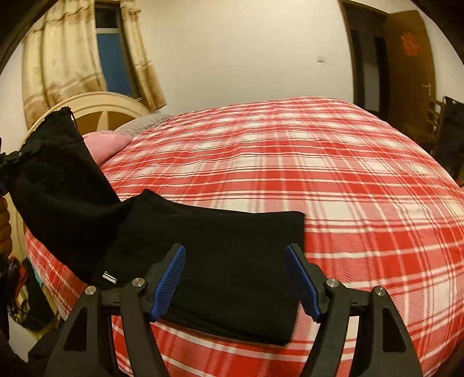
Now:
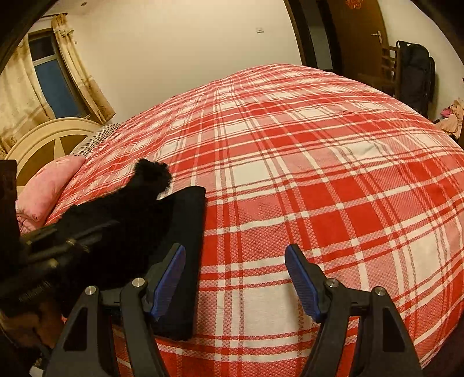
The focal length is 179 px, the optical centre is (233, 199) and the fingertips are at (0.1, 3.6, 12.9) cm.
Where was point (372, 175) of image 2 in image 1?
[419, 232]
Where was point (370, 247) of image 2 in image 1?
[412, 283]
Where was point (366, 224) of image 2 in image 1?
[412, 268]
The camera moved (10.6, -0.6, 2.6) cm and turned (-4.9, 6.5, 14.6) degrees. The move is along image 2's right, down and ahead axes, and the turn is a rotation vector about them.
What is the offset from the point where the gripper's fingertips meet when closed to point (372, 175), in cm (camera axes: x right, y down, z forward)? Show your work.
Match in image 1: (419, 232)
Lens distortion: too large to triangulate
Depth by eye ≈ 16.3 cm
Right of the camera ≈ 16.5 cm
Down from the camera ≈ -2.9 cm
Offset = (right, down, depth) - fingertips = (16.5, -2.9, 16.3) - (0.1, 3.6, 12.9) = (16.4, -6.5, 3.4) cm
If I closed now, would that point be between the fingertips? no
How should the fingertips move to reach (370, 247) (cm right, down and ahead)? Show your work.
Match in image 1: (412, 283)
Lens distortion: too large to triangulate
Depth by eye ≈ 12.1 cm
Right of the camera ≈ 12.3 cm
Down from the camera ≈ 4.3 cm
Offset = (right, down, depth) - fingertips = (12.3, 4.3, 12.1) - (0.1, 3.6, 12.9) = (12.2, 0.7, -0.8) cm
If I closed now, would that point be between the fingertips? no
